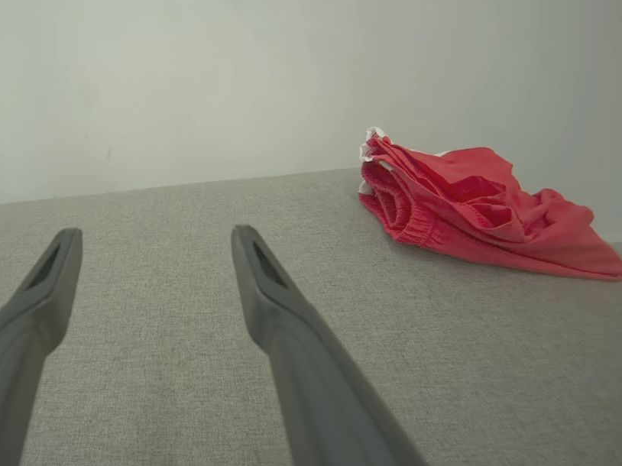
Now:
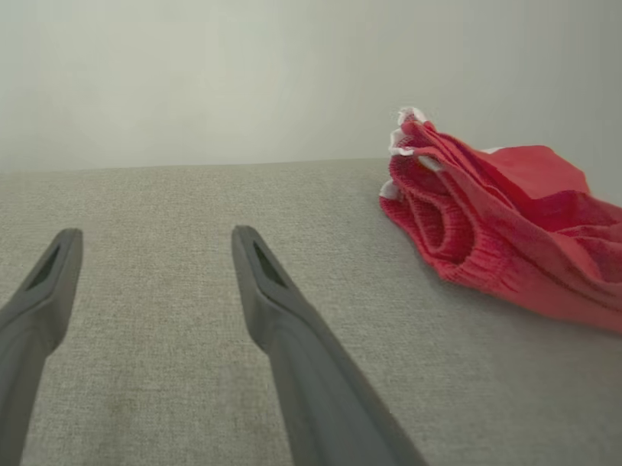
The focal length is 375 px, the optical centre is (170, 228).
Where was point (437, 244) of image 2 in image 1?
[393, 220]
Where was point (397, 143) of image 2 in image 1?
[365, 153]
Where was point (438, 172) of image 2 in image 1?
[391, 171]
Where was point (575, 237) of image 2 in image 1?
[472, 204]
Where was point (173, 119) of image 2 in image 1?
[195, 146]
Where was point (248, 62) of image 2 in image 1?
[254, 96]
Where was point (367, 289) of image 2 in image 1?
[346, 253]
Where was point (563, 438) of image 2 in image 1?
[469, 327]
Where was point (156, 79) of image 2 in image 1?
[180, 115]
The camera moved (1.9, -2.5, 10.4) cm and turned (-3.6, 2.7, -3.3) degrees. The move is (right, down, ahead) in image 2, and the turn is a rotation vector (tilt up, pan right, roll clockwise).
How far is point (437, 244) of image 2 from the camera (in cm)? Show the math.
Same point in image 1: (393, 220)
Lens distortion: small
Without the rotation = (393, 220) rotated by (3.6, -2.7, 3.3) degrees = (371, 209)
Shift in x = 371 - 437 = -66 px
Pixels from centre = 371 - 170 = 201 px
Depth = (focal length × move right - pixels from centre × move ahead) / shift = (375 × 1.9 - 201 × 10.4) / (-66) = (712.5 - 2090.4) / (-66) = -1377.9 / (-66) = 20.9 cm
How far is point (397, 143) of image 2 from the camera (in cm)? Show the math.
Same point in image 1: (365, 153)
Lens distortion: small
Without the rotation = (365, 153) rotated by (3.6, -2.7, 3.3) degrees = (350, 141)
Shift in x = 350 - 397 = -47 px
Pixels from centre = 350 - 170 = 180 px
Depth = (focal length × move right - pixels from centre × move ahead) / shift = (375 × 1.9 - 180 × 10.4) / (-47) = (712.5 - 1872) / (-47) = -1159.5 / (-47) = 24.7 cm
